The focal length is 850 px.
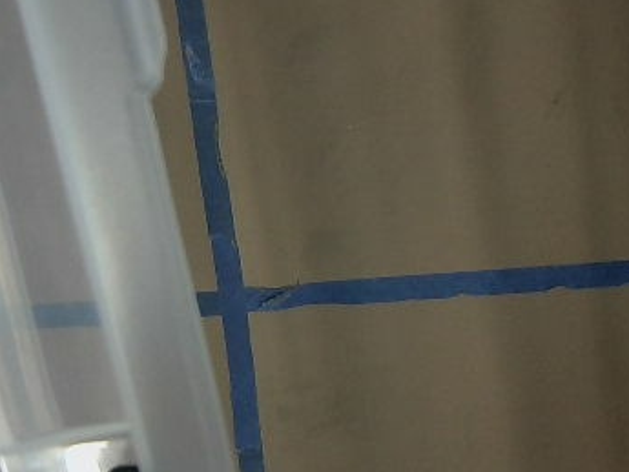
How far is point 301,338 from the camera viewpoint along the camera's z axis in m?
0.328

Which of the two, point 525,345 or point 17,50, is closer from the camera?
point 17,50

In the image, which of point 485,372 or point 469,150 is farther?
point 485,372

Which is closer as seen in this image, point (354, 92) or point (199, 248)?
point (354, 92)

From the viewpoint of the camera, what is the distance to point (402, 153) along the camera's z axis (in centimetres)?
30.2

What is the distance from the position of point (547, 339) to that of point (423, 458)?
0.069 m

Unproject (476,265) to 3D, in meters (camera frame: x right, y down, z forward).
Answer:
(0.060, 0.011, 0.313)

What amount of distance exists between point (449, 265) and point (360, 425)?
74 mm

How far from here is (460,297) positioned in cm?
31.7

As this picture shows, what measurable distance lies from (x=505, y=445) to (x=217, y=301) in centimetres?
12.5

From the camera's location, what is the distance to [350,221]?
312 mm

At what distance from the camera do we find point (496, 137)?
0.976 feet

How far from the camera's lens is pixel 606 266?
0.309 meters

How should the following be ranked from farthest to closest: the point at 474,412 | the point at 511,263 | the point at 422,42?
the point at 474,412
the point at 511,263
the point at 422,42

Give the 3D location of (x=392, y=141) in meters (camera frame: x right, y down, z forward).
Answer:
(0.028, -0.034, 0.301)

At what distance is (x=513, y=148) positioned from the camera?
0.298 metres

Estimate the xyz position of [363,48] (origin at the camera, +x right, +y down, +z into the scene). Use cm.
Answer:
(1.7, -6.6, 29.2)

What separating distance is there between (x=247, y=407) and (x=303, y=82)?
0.425 feet

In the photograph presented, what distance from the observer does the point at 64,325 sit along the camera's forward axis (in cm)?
33.0

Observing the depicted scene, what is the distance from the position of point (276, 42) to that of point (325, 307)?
0.329 ft

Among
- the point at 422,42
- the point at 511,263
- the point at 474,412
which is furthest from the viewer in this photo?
the point at 474,412

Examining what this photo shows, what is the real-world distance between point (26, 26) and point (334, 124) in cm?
11.3

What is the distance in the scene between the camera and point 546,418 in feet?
1.084
